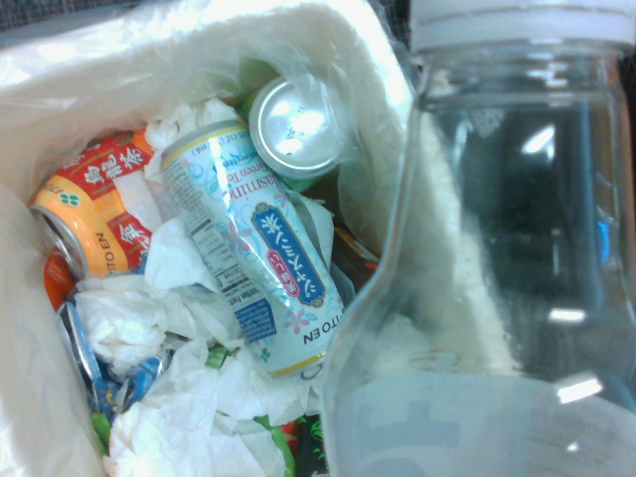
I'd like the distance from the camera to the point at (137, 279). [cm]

Around 35.0 centimetres.

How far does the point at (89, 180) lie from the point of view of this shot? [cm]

About 33.1 centimetres.

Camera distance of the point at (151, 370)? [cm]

It's roughly 35.4 centimetres from the lens.

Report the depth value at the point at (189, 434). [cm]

The camera is 33.9 centimetres from the point at (189, 434).

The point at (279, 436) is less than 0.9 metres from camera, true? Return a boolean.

true

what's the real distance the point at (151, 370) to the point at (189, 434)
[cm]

approx 4.4 centimetres

